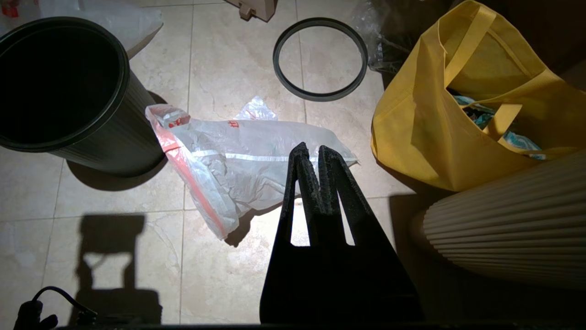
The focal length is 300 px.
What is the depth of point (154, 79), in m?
0.782
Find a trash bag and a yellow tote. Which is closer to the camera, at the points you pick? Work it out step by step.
Trash bag: pixel (226, 155), depth ~ 52.6 cm
Yellow tote: pixel (473, 56), depth ~ 47.0 cm
Compare the depths: 47.0 < 52.6
Closer to the camera: yellow tote
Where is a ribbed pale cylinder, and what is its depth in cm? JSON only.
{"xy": [505, 228], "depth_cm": 37.2}
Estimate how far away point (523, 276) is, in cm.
41.8
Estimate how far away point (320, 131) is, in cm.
70.3
